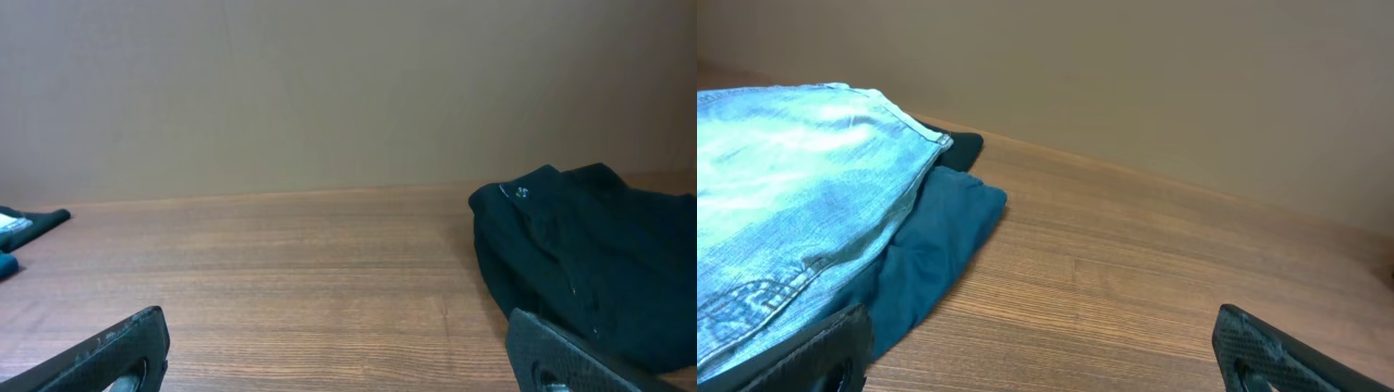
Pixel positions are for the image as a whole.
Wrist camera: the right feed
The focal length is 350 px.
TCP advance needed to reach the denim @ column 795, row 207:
17.3 cm
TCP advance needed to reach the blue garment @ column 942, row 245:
20.0 cm
